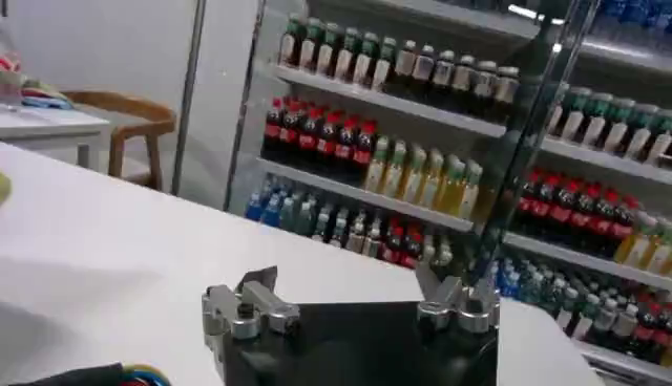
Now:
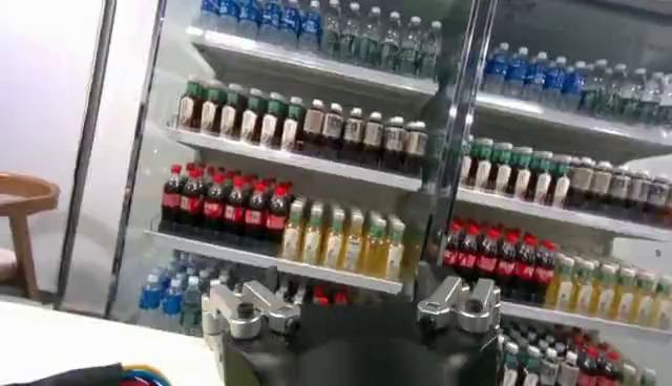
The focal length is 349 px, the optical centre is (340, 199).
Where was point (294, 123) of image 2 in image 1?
[386, 64]
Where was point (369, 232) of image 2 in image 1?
[447, 173]
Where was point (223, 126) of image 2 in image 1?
[319, 64]
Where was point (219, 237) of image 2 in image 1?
[312, 166]
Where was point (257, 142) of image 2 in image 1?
[350, 81]
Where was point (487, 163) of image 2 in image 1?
[579, 114]
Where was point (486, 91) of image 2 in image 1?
[595, 36]
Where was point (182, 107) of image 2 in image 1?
[283, 44]
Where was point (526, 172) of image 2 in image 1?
[622, 126]
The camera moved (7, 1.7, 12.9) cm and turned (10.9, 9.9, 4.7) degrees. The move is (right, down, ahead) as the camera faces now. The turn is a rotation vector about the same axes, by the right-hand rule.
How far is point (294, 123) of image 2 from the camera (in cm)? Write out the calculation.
Match in image 1: (386, 64)
Lens distortion: small
Corrected for the turn = (386, 64) rotated by (-10.9, -9.9, -4.7) degrees = (317, 136)
Disparity in x = 317 − 294 = 23 px
Pixels from centre = 317 − 340 = -23 px
Depth = (focal length × move right − pixels from centre × move ahead) ÷ disparity = (349 × 7 − (-23) × 12.9) ÷ 23 = (2443 − (-296.7)) ÷ 23 = 2739.7 ÷ 23 = 119.1 cm
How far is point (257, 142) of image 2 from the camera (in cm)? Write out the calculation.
Match in image 1: (350, 81)
Lens distortion: small
Corrected for the turn = (350, 81) rotated by (-10.9, -9.9, -4.7) degrees = (283, 152)
Disparity in x = 283 − 257 = 26 px
Pixels from centre = 283 − 340 = -57 px
Depth = (focal length × move right − pixels from centre × move ahead) ÷ disparity = (349 × 7 − (-57) × 12.9) ÷ 26 = (2443 − (-735.3)) ÷ 26 = 3178.3 ÷ 26 = 122.2 cm
